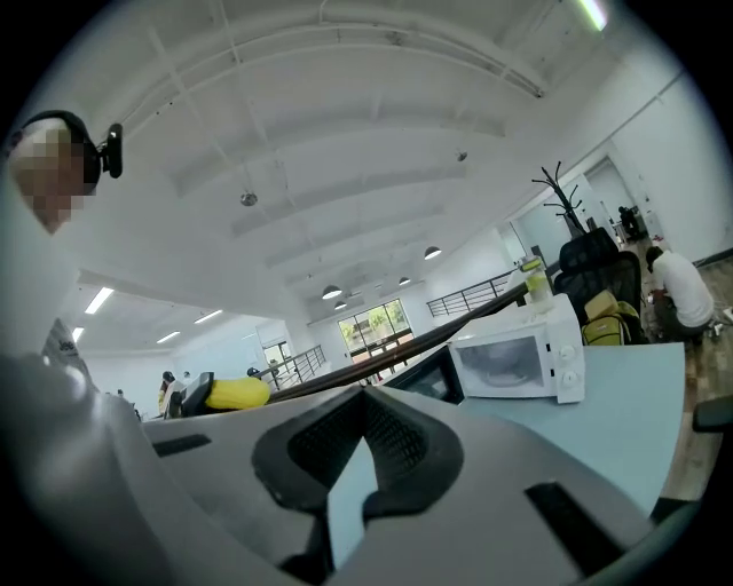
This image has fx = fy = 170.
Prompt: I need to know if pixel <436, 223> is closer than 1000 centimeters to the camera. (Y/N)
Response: Y

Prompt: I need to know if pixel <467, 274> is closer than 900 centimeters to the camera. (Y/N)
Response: Y

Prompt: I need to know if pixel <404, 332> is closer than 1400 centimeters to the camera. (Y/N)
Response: Y

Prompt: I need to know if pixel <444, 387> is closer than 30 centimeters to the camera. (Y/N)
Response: N

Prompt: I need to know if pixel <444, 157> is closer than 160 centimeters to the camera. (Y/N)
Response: N

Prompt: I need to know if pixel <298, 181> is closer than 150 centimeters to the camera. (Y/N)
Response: N

